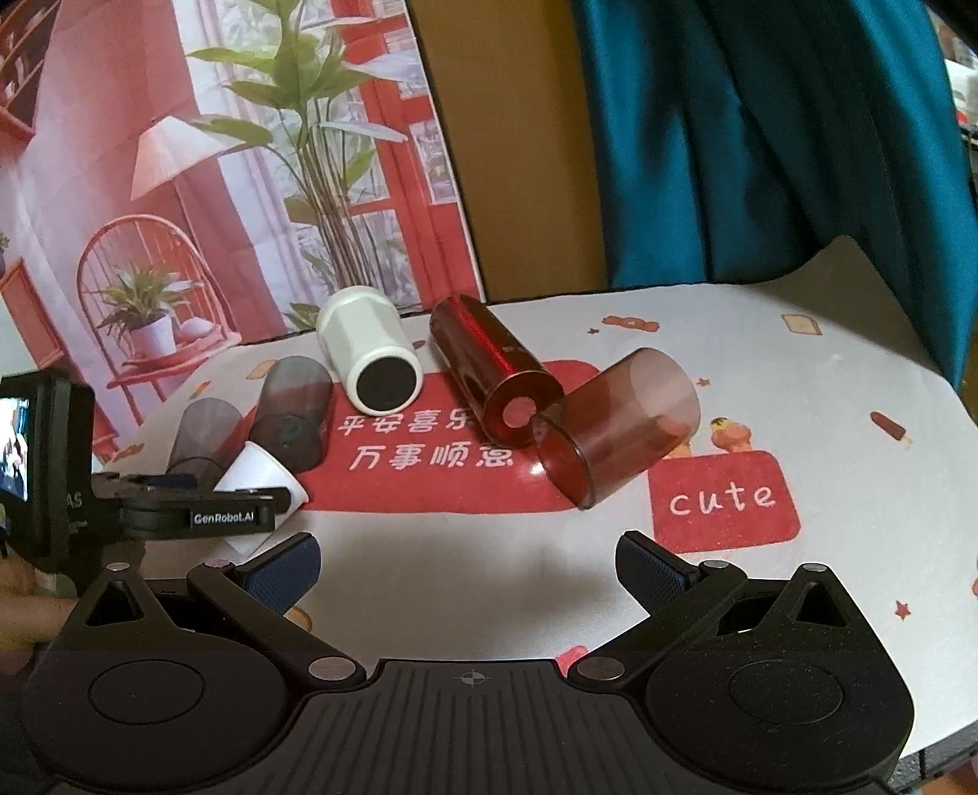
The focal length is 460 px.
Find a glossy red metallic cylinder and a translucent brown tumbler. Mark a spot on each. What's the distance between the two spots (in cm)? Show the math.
Glossy red metallic cylinder: pixel (504, 382), depth: about 30.8 cm
Translucent brown tumbler: pixel (623, 421), depth: about 25.1 cm
Gap in the image plane: about 7.0 cm
Depth gap = 30.8 - 25.1 = 5.7 cm
Distance = sqrt(gap in the image plane^2 + depth gap^2) = sqrt(7.0^2 + 5.7^2) = 9.0 cm
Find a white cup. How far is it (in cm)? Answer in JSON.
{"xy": [256, 468], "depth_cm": 29.4}
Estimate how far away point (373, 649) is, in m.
0.23
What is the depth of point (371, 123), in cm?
60.6
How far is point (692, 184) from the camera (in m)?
0.40
